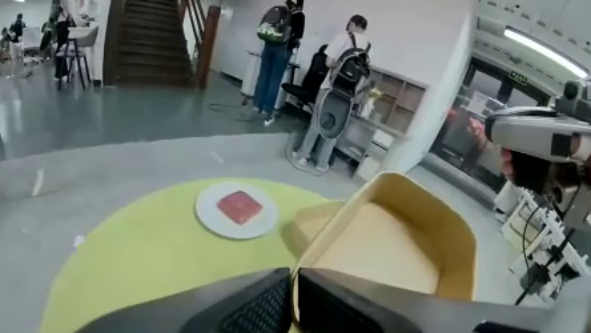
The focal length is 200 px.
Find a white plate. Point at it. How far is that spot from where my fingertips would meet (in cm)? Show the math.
Where the fingertips would meet: pixel (310, 262), depth ≈ 11.0 cm
White plate: pixel (213, 220), depth ≈ 31.5 cm
Forward = object depth − fingertip depth = 31.5 − 11.0 = 20.5 cm
Right of the fingertips ≈ -14.7 cm
Down from the fingertips ≈ 3.0 cm
Straight-line distance = √(forward² + right² + down²) = √(20.5² + (-14.7)² + 3.0²) = 25.4 cm
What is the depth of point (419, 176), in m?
3.164
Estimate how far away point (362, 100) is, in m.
2.084
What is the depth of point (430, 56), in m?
1.776
